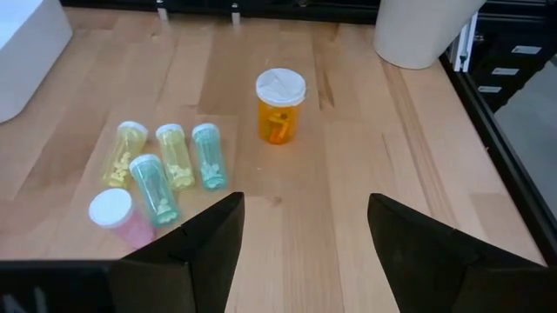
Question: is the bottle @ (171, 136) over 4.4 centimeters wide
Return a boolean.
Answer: False

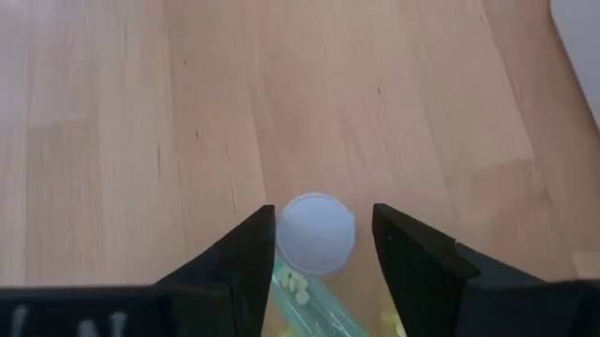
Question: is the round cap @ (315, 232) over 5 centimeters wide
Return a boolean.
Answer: False

